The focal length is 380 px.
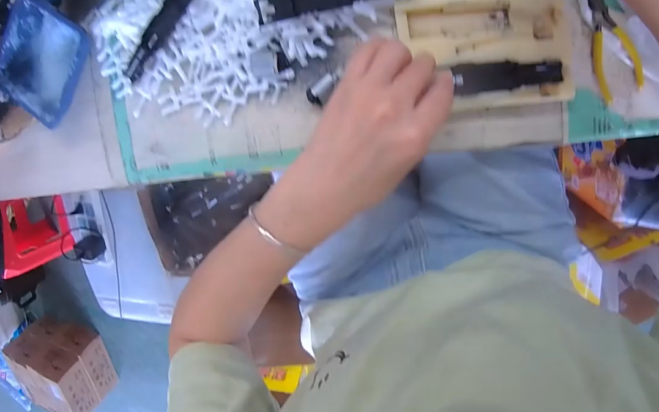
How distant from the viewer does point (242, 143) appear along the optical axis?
12.56 inches

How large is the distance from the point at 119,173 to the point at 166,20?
0.551 feet

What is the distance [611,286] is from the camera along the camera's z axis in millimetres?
618

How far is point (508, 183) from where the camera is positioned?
0.338 metres

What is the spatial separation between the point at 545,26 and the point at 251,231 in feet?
0.893

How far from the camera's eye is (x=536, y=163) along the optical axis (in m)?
0.338

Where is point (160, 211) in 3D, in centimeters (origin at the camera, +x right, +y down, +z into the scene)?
(-34.9, 1.8, 72.1)

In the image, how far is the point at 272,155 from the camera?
32.1 centimetres

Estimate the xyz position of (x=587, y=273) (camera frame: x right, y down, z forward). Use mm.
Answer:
(528, 157, 643)

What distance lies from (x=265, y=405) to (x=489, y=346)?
0.186m

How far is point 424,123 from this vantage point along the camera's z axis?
207mm

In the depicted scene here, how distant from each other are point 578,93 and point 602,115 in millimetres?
33

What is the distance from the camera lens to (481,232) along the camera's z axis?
378 millimetres

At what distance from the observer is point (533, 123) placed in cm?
27.8

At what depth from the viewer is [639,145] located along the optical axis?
0.439 m

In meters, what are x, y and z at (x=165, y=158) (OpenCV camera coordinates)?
(-0.158, -0.042, 0.335)
